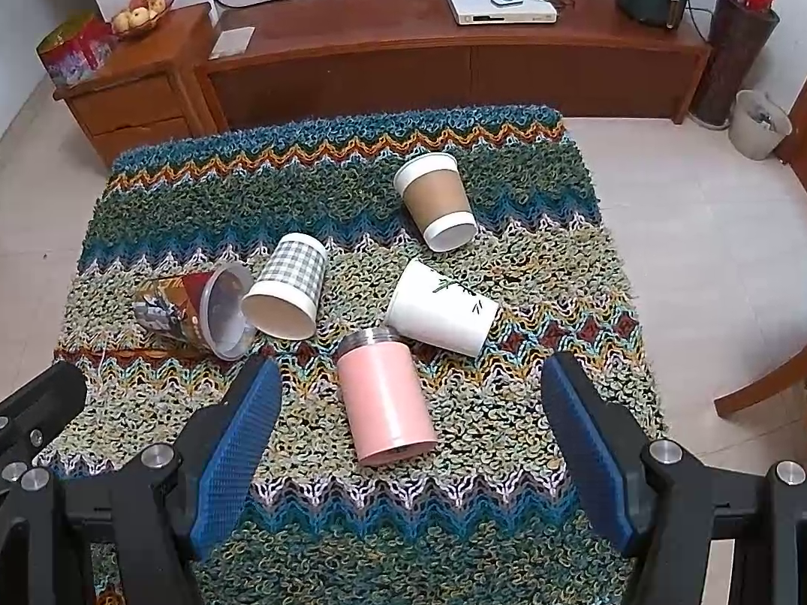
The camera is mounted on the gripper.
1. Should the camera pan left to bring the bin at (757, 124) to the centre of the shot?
No
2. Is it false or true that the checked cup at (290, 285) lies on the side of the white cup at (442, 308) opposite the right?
True
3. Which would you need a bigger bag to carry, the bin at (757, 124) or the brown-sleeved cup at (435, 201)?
The bin
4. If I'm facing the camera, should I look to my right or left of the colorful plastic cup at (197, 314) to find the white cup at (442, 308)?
Left
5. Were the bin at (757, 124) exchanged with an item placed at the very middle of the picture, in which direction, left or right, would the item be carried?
Right
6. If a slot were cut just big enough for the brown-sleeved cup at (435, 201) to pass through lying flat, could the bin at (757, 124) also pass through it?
No
